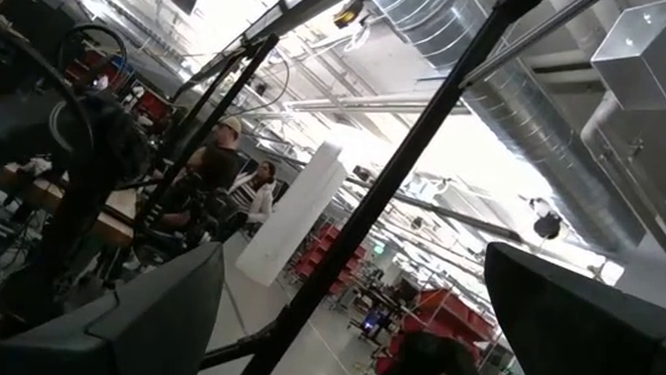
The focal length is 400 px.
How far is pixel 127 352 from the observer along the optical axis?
2.40 inches

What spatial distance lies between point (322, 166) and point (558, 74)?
2892 mm

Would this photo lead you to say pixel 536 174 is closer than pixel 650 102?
No

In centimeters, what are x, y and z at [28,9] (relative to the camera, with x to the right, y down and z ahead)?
(-343.5, -201.1, 436.3)

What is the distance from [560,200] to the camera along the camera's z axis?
10.635 feet

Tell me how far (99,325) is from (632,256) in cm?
401.8

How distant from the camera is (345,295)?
5.72 m

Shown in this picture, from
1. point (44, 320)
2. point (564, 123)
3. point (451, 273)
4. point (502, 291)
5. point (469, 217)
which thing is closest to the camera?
point (502, 291)

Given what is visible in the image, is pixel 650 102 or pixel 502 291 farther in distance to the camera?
pixel 650 102

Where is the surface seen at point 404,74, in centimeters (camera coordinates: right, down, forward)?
(66.3, -105.2, 371.9)

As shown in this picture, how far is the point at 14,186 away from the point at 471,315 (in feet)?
14.63

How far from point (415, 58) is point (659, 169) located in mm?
1897

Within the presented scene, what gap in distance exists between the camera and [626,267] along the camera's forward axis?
3.20 meters

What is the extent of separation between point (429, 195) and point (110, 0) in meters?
4.51

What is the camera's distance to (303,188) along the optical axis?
503.6cm

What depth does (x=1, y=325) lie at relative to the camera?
54.6 centimetres

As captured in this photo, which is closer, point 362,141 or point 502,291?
point 502,291

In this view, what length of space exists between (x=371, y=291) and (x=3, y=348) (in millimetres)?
5646

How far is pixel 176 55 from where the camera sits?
15.862 ft

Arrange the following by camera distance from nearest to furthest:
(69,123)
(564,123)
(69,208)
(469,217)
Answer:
(69,123) → (69,208) → (564,123) → (469,217)

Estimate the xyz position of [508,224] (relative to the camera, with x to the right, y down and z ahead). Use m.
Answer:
(1.945, 0.416, 4.433)

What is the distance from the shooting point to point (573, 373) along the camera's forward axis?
0.08 m

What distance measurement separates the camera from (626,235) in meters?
3.29
